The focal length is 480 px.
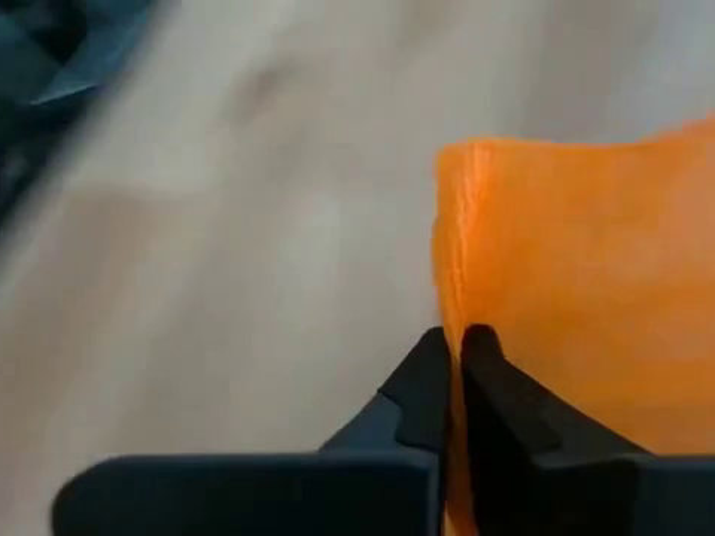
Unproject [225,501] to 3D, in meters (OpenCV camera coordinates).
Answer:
(-0.010, 0.017, 0.037)

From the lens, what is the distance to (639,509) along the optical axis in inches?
1.34

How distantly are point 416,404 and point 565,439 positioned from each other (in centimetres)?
2.1

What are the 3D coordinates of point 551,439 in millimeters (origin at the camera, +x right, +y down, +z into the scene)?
(25, 22, 59)

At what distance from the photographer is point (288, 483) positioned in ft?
0.118

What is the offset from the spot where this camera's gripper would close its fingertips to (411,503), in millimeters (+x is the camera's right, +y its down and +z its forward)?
(-17, -1, -72)

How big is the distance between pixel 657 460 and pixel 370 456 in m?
0.022

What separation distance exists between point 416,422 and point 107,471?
0.039m

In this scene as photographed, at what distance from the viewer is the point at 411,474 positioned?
3.5cm

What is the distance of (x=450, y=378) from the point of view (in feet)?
0.280

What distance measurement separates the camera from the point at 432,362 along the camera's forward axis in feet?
0.286

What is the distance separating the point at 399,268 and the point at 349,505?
0.067 m

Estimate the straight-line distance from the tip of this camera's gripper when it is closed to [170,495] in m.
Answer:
0.079

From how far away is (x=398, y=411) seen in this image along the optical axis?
0.069 metres

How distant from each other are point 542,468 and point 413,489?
0.025m

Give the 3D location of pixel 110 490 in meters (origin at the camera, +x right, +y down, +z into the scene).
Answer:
(-0.018, 0.017, 0.037)

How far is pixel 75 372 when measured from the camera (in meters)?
0.112

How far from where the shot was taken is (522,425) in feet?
0.207

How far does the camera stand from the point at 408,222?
0.104m
